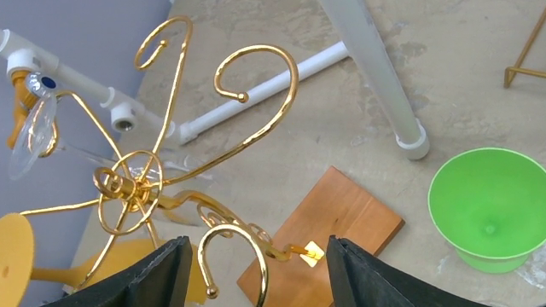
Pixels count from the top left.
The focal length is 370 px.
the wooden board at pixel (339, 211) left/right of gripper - Right.
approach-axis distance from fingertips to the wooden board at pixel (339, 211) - 205 millimeters.
